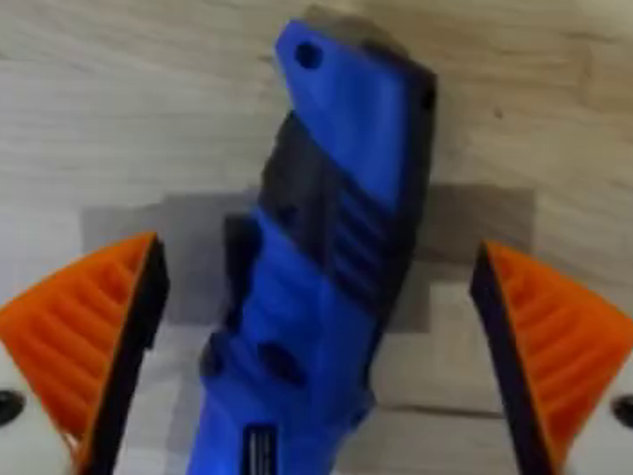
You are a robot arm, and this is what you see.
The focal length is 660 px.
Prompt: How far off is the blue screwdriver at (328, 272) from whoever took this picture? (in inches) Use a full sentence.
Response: The depth of the blue screwdriver at (328, 272) is 7.2 inches.

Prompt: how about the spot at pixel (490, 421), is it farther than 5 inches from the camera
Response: Yes

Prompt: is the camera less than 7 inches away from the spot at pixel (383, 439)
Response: No

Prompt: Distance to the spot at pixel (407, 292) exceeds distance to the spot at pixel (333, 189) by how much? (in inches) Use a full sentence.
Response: The spot at pixel (407, 292) is farther from the camera than the spot at pixel (333, 189) by 1.9 inches.

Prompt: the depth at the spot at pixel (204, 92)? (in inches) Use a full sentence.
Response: Measured from the camera, the spot at pixel (204, 92) is 8.0 inches away.

